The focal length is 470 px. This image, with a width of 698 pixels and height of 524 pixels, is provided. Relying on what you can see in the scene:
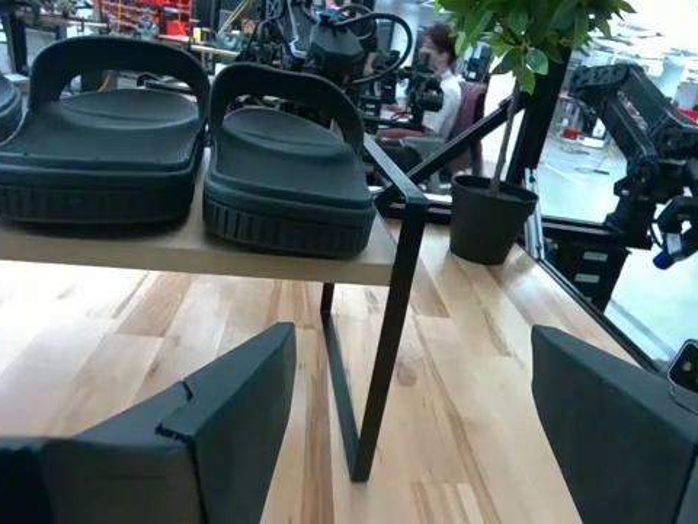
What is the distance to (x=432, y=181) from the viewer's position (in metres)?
0.81

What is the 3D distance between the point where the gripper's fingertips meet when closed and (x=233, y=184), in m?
0.14

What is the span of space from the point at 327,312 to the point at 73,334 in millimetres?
218

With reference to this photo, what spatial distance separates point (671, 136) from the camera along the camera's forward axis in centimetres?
69.8

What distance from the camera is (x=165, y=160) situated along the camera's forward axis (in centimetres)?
22.3

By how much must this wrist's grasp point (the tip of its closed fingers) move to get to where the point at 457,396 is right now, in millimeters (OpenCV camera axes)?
(73, 91, 276)

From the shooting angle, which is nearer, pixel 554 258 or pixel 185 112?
pixel 185 112

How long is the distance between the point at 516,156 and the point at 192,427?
0.77 metres

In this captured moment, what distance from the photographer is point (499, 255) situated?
0.65 metres

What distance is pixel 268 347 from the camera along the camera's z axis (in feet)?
0.30

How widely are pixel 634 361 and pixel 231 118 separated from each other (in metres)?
0.44

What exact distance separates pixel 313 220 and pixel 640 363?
0.41 m

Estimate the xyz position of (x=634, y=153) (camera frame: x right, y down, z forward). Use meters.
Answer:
(0.487, -0.185, 0.771)

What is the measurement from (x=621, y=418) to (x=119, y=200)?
0.21 m

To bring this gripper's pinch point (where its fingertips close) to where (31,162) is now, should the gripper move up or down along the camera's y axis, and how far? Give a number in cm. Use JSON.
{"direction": "up", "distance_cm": 6.1}

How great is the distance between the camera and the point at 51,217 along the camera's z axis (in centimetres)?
20.7

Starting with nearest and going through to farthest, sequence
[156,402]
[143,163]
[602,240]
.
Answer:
[156,402] → [143,163] → [602,240]

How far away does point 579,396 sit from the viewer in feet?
0.27

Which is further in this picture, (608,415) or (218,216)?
(218,216)

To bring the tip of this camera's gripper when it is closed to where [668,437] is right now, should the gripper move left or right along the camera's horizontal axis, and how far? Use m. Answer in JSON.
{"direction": "right", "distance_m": 0.026}

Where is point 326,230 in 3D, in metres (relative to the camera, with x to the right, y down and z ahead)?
(-0.010, -0.014, 0.216)

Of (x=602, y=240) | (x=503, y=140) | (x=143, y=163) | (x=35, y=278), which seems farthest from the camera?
(x=602, y=240)

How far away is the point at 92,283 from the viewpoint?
0.46 m

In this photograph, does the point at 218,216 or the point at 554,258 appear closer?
the point at 218,216

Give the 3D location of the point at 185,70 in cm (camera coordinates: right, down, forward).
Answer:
(-10.4, -12.2, 30.7)

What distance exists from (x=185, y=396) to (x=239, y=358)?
15mm

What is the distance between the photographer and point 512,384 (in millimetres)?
408
